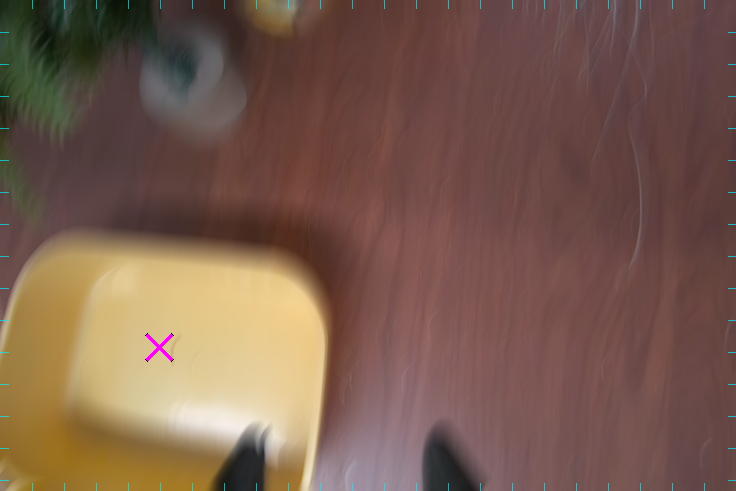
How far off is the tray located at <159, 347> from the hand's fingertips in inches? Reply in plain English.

I'd put it at 11.9 in.

